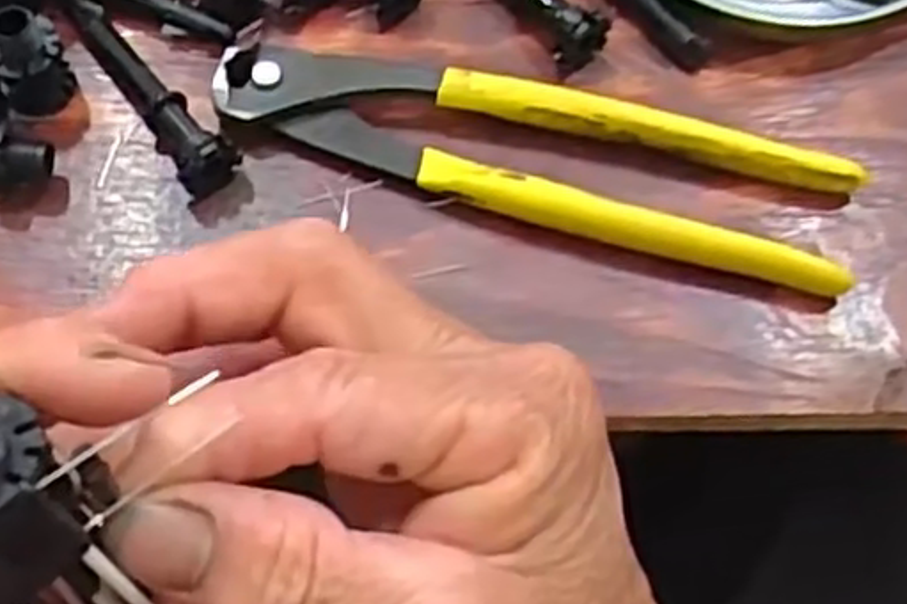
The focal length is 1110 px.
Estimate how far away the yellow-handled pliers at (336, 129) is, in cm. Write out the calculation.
Opposite edges: (213, 108), (836, 263)
True span parallel to the image plane ≈ 20.6 cm
Span in the image = √((836 − 213)² + (263 − 108)²) = 642 px
Depth = focal length × true span ÷ span in the image = 1110 × 20.6 ÷ 642 = 35.6 cm
